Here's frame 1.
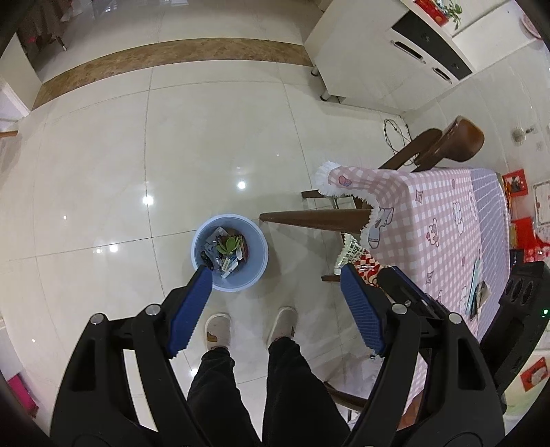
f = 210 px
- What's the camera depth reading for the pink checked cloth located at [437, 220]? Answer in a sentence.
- From where the picture was taken, the pink checked cloth located at [437, 220] is about 31.5 cm away.
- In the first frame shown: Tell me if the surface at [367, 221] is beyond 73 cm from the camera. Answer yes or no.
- No.
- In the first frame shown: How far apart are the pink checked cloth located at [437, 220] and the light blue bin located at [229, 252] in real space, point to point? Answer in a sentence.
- The real-world distance between the pink checked cloth located at [437, 220] and the light blue bin located at [229, 252] is approximately 69.5 cm.
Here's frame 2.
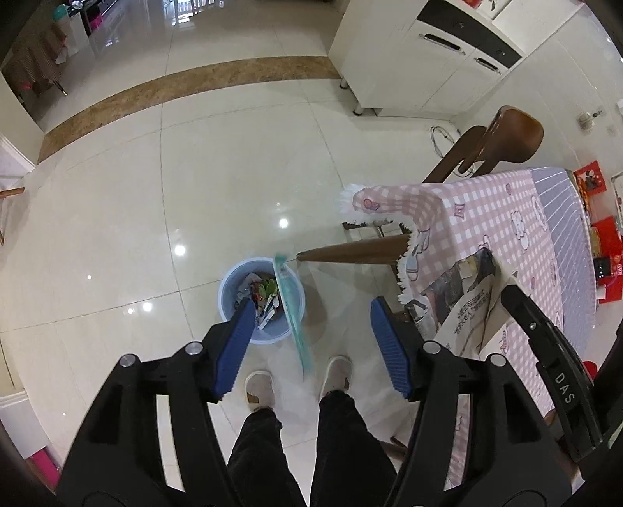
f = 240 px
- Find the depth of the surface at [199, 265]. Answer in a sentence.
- From the lens, the surface at [199, 265] is about 84.7 cm away.
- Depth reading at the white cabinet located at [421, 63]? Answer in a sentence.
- Seen from the camera, the white cabinet located at [421, 63] lies at a depth of 80.9 cm.
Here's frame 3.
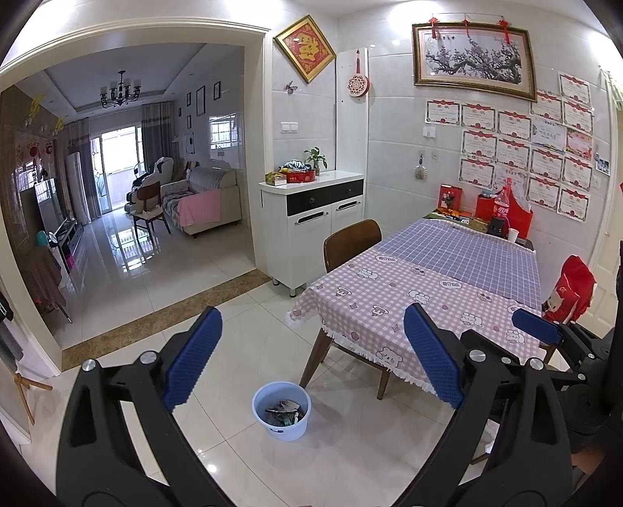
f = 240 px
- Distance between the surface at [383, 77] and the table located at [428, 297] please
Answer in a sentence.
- The direct distance between the surface at [383, 77] and the table located at [428, 297] works out to 178.7 cm.
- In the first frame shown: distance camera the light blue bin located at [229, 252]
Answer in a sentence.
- The image puts the light blue bin located at [229, 252] at a depth of 79.5 cm.
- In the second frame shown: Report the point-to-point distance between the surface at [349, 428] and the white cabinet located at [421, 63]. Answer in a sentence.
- Measured point to point, the surface at [349, 428] and the white cabinet located at [421, 63] are 141.5 cm apart.
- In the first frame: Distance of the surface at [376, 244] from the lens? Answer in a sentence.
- The estimated depth of the surface at [376, 244] from the camera is 35.5 cm.
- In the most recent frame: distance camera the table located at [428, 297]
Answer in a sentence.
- The table located at [428, 297] appears at a camera distance of 74.1 cm.
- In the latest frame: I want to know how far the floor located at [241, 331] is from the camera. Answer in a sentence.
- By my estimate, the floor located at [241, 331] is 152.0 cm from the camera.
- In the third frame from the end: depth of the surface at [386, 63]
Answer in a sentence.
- The distance from the camera to the surface at [386, 63] is 81.6 cm.
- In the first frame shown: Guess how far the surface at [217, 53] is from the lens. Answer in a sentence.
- The surface at [217, 53] appears at a camera distance of 101.8 cm.
